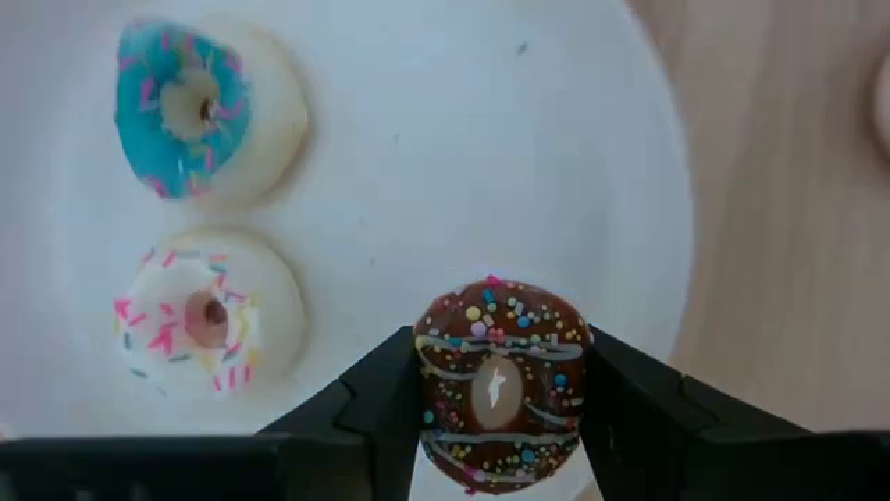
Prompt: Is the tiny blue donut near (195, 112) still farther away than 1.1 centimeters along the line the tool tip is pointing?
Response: Yes.

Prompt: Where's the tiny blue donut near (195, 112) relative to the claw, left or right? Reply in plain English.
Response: For the tiny blue donut near (195, 112), it's left.

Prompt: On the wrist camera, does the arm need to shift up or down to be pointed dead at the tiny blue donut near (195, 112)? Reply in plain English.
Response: Move up in the image.

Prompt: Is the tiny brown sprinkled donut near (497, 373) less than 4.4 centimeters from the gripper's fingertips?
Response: Yes.

